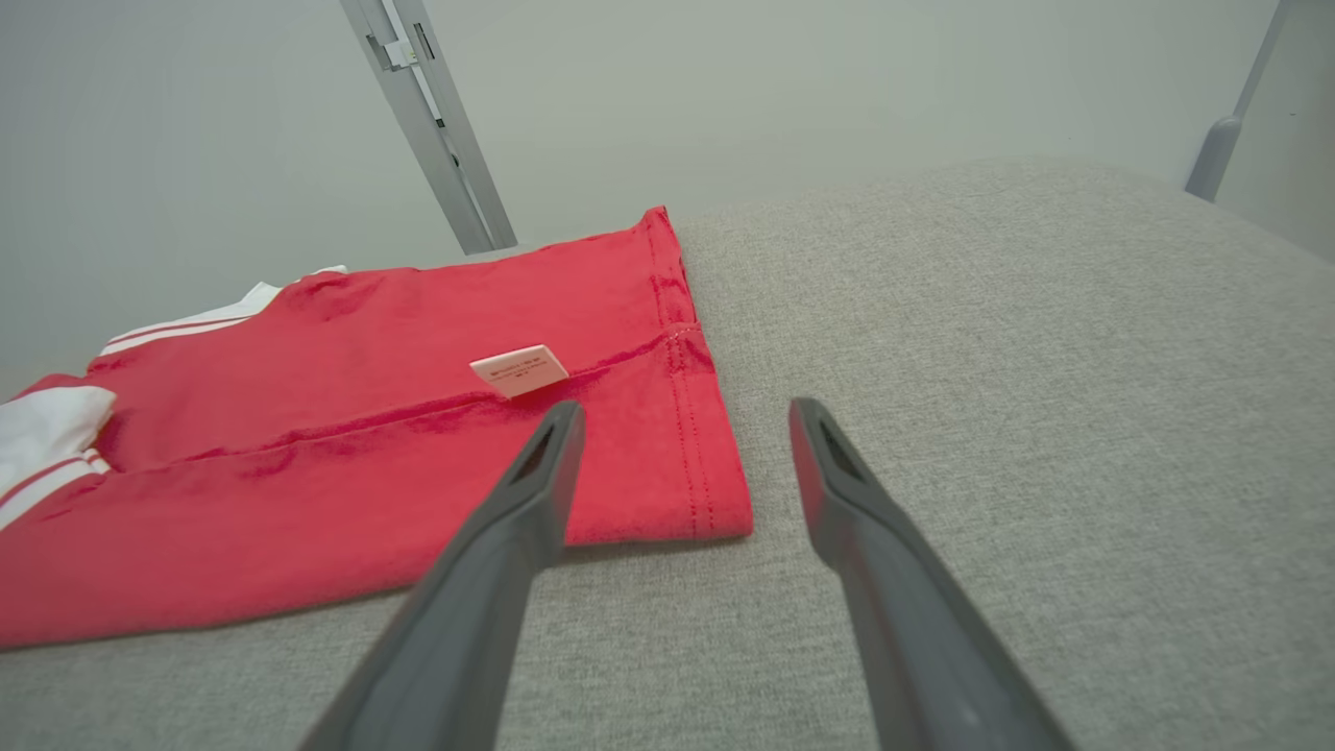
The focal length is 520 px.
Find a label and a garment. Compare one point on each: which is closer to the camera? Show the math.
Label: pixel (518, 370), depth ≈ 19.3 cm
Garment: pixel (364, 416), depth ≈ 21.9 cm
Depths: 19.3 < 21.9
Closer: label
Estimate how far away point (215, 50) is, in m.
0.534
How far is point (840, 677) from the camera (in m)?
0.130
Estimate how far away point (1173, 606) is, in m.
0.128
